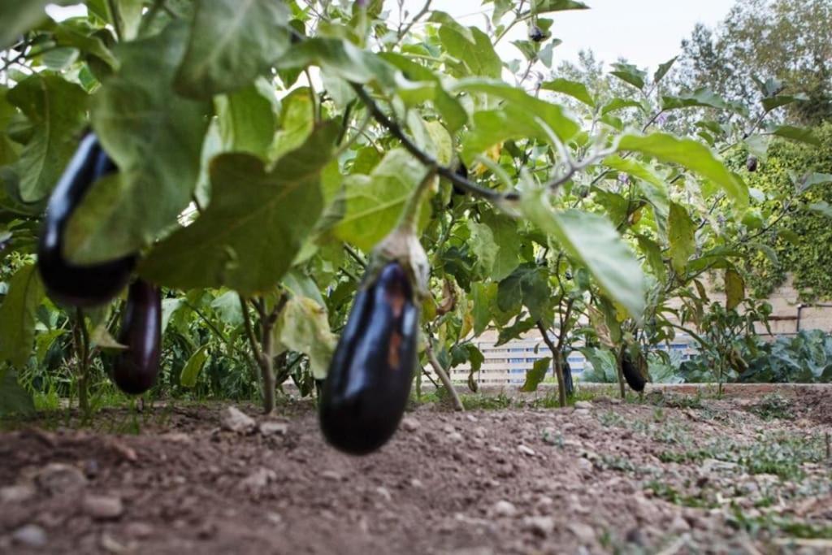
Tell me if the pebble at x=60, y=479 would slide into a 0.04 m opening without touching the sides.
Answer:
Yes
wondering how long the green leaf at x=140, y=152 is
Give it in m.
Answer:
About 0.19 m
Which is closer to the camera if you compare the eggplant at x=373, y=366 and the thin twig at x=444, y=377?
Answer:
The eggplant
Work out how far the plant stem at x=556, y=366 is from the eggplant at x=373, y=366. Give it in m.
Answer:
About 1.30 m
